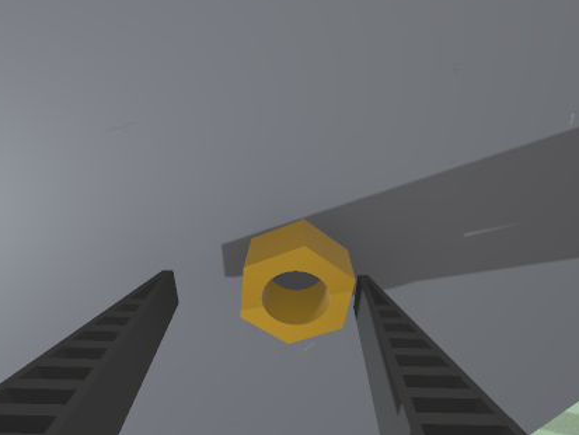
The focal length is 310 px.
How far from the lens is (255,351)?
0.15 meters

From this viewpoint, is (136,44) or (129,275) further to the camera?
(129,275)

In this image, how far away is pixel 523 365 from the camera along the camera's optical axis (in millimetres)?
150

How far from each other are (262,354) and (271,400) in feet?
0.12

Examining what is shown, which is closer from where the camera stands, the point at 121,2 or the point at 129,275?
the point at 121,2

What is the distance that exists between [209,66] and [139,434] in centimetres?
20.4

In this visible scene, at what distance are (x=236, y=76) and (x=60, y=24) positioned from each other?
0.170 ft

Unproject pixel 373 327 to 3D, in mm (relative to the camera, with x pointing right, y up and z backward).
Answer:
(26, -33, -93)

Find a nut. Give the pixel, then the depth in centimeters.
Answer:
(296, 305), 12.5 centimeters

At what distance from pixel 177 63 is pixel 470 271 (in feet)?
0.44

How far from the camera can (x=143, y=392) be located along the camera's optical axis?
0.17 meters

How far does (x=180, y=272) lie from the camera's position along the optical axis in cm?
13.1

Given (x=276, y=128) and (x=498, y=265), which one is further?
(x=498, y=265)

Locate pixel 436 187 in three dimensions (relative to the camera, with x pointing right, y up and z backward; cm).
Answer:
(5.3, 1.1, -11.2)

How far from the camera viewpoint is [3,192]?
118 mm

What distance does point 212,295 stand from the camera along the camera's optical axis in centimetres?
13.6

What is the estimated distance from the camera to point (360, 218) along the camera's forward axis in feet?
0.39

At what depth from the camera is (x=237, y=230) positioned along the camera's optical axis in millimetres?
122
